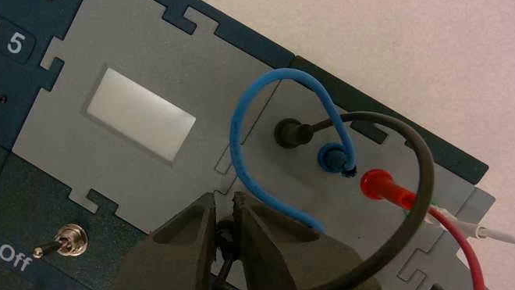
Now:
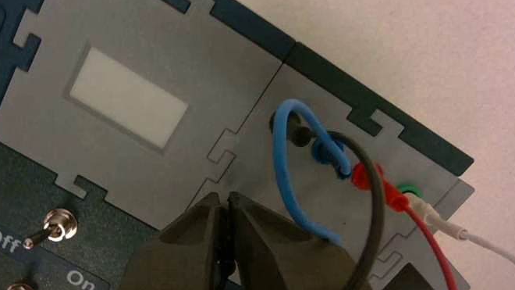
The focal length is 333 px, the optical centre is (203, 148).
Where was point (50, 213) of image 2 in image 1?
[62, 228]
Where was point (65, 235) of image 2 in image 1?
[74, 251]
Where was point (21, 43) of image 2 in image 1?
[47, 66]
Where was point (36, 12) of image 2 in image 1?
[61, 39]
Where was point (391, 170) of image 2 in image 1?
[400, 177]
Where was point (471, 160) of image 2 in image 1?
[485, 166]
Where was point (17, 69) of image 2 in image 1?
[42, 89]
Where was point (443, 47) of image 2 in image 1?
[448, 72]
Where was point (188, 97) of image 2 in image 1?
[195, 111]
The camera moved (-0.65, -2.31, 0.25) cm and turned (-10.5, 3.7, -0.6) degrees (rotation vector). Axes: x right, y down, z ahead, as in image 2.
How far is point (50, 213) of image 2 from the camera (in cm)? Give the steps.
In image 1: (62, 228)
Lens distortion: small
Without the rotation = (62, 228) rotated by (10.5, -3.7, 0.6) degrees = (40, 165)
Parallax in y = 165 − 213 = -48 px
Pixels from centre = 165 − 148 = 17 px
Depth = (focal length × move down − pixels from centre × move ahead) / parallax = (333 × (-2.31) − 17 × 0.25) / (-48) = (-769.23 − 4.25) / (-48) = -773.48 / (-48) = 16.1 cm
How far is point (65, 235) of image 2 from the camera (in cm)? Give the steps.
In image 1: (74, 251)
Lens distortion: small
Without the rotation = (74, 251) rotated by (10.5, -3.7, 0.6) degrees = (53, 187)
Parallax in y = 187 − 235 = -48 px
Pixels from centre = 187 − 148 = 39 px
Depth = (focal length × move down − pixels from centre × move ahead) / parallax = (333 × (-2.31) − 39 × 0.25) / (-48) = (-769.23 − 9.75) / (-48) = -778.98 / (-48) = 16.2 cm
